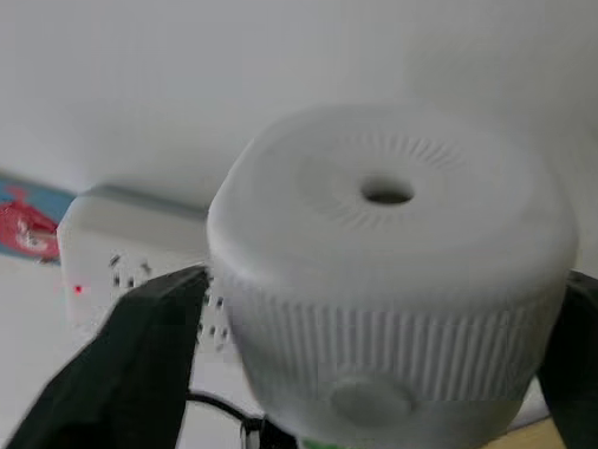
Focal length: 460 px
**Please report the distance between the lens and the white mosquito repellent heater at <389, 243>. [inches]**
Roughly 2.7 in.

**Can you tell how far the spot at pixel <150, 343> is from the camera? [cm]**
Roughly 7.1 cm.

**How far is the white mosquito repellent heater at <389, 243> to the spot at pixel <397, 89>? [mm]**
Roughly 150 mm.

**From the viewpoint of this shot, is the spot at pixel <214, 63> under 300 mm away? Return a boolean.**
True

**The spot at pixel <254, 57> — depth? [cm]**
Roughly 19.9 cm.

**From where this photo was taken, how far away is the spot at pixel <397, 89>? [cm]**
Roughly 20.1 cm.

